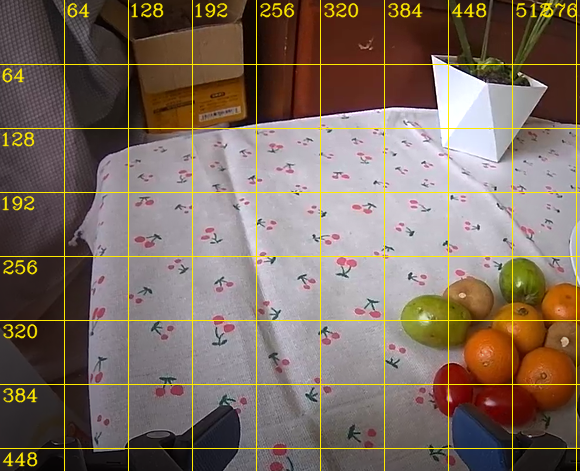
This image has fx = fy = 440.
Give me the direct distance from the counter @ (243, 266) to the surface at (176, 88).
about 0.336 m
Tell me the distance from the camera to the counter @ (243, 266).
about 0.262 m
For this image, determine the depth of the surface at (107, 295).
about 0.241 m
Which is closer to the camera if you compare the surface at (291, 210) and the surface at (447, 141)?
the surface at (291, 210)
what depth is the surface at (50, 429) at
about 0.380 m
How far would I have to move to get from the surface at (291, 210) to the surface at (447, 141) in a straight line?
about 0.194 m
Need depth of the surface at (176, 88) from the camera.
about 0.506 m
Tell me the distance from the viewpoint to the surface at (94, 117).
about 0.455 m
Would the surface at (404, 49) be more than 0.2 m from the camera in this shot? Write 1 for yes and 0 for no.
1
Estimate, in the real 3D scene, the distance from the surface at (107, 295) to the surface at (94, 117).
about 0.298 m
